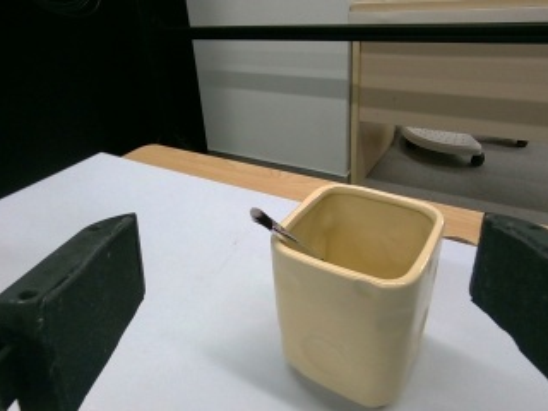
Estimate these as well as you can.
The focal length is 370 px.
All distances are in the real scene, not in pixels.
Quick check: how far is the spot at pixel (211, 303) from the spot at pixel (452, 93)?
about 122.7 centimetres
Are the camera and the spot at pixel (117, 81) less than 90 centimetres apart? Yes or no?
no
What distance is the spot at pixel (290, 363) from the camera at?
about 25.9 centimetres
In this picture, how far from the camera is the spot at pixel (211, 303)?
about 31.2 centimetres
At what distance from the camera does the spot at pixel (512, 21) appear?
about 98.3 centimetres
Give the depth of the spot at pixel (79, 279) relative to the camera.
about 6.6 centimetres
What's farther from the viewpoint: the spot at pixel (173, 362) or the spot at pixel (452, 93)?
the spot at pixel (452, 93)
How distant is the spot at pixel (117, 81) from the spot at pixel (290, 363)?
about 148.2 centimetres
